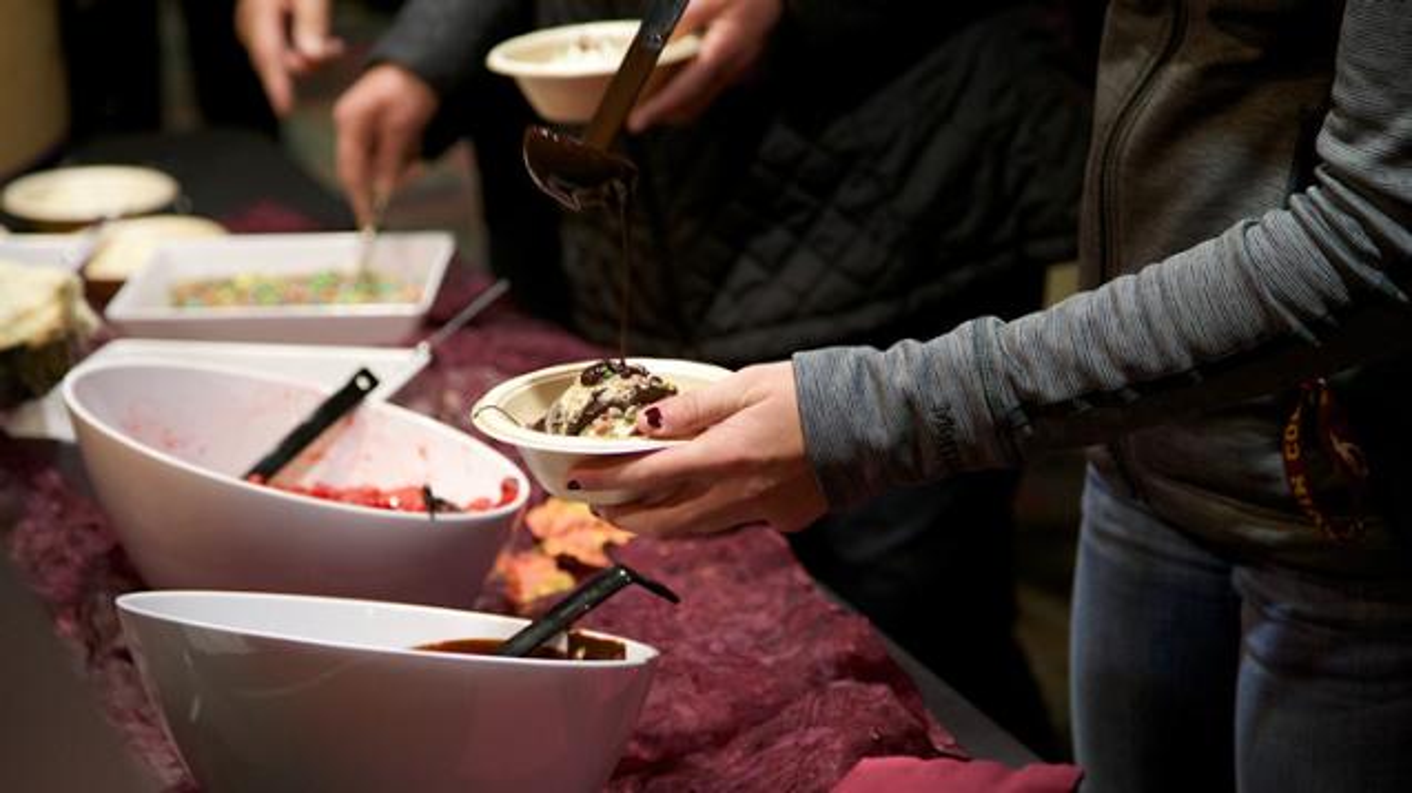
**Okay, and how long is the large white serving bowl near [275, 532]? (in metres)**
About 0.260 m.

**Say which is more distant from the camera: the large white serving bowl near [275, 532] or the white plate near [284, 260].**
The white plate.

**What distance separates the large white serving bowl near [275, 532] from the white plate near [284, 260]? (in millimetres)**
About 732 mm.

